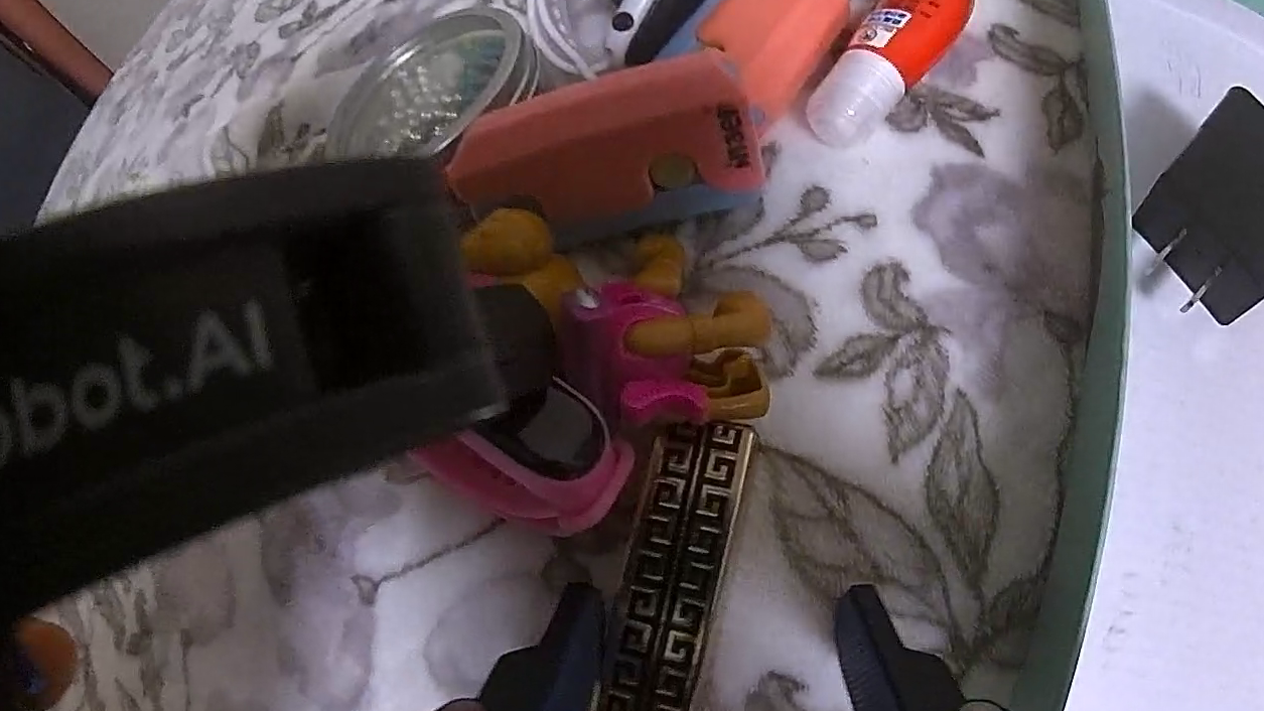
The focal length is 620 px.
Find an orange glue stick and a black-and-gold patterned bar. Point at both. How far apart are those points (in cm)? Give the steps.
Orange glue stick: pixel (895, 38), depth ≈ 13.2 cm
Black-and-gold patterned bar: pixel (674, 602), depth ≈ 12.1 cm
Gap across the image ≈ 14.7 cm
Depth gap = 13.2 - 12.1 = 1.1 cm
Total distance = √(gap across the image² + depth gap²) = √(14.7² + 1.1²) = 14.7 cm
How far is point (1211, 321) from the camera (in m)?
0.118
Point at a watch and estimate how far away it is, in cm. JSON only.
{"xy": [553, 471], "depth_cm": 10.6}
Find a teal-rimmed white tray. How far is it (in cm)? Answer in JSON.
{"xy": [1097, 330], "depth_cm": 11.3}
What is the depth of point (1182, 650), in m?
0.105
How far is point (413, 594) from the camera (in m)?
0.143
